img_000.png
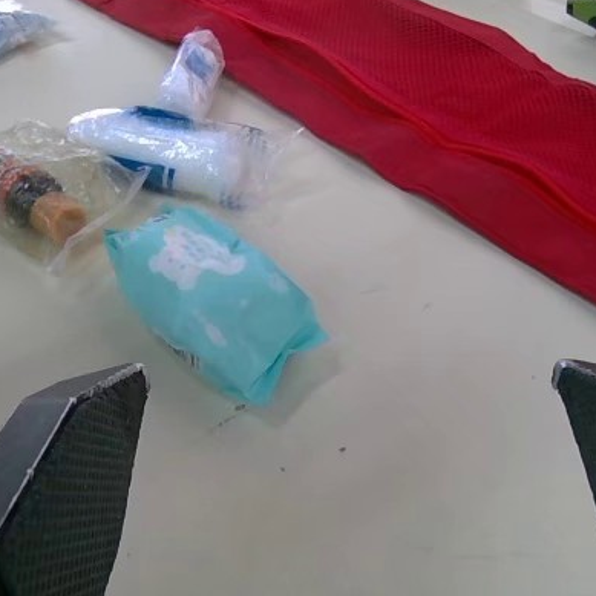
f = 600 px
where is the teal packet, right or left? left
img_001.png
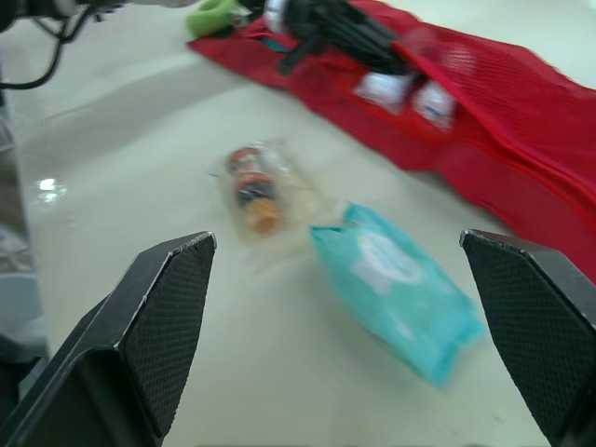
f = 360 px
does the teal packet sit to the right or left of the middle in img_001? right
